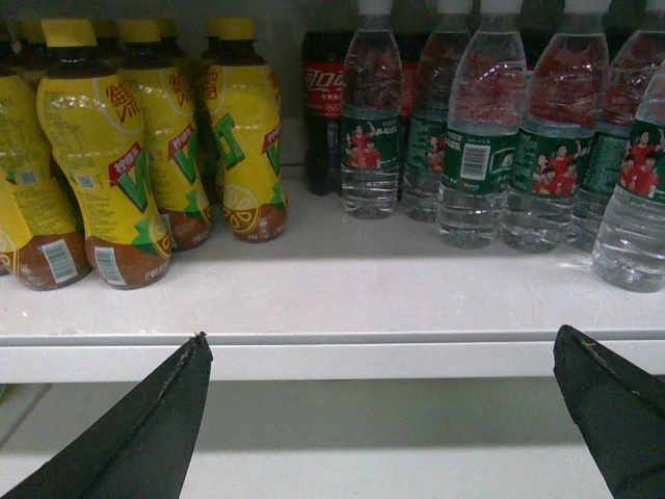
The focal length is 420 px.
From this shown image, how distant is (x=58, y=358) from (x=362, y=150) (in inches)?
12.82

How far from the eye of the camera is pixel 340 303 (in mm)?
348

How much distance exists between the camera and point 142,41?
0.350 meters

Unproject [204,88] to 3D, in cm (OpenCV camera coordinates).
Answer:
(-12.0, -15.1, 36.6)

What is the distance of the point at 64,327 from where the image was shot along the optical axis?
318mm

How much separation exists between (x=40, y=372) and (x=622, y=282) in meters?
0.476

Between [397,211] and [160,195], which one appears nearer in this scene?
[160,195]

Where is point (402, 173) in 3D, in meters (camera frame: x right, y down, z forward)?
(0.071, -0.101, 0.480)

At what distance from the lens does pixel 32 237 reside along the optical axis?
13.14 inches

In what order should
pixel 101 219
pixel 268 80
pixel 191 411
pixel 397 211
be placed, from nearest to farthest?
1. pixel 191 411
2. pixel 101 219
3. pixel 268 80
4. pixel 397 211

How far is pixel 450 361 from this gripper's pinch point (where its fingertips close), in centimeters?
23.5

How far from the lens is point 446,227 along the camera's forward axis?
16.63 inches

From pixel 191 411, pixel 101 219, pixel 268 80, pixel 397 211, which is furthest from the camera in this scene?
pixel 397 211

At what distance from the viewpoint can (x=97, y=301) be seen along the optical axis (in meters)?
0.347

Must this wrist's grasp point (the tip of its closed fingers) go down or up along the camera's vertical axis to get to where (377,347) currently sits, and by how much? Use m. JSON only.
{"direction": "down", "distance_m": 0.042}

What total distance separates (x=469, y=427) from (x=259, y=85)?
465 mm

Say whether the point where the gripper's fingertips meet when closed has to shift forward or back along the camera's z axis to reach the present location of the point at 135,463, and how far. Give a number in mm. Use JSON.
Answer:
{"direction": "back", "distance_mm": 32}

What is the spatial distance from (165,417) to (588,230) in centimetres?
43.0

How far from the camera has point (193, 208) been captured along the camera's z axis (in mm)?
404

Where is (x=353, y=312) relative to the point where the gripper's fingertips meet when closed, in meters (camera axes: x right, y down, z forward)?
(0.002, 0.019, 0.236)

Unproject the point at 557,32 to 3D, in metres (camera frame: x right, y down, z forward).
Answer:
(0.176, -0.186, 0.338)

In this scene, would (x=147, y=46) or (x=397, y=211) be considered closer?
(x=147, y=46)

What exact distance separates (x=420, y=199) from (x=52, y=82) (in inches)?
13.40

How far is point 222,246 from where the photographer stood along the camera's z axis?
42.9 centimetres

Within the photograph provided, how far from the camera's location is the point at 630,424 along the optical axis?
0.257ft

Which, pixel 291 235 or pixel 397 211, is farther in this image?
pixel 397 211

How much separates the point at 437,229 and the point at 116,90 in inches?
12.21
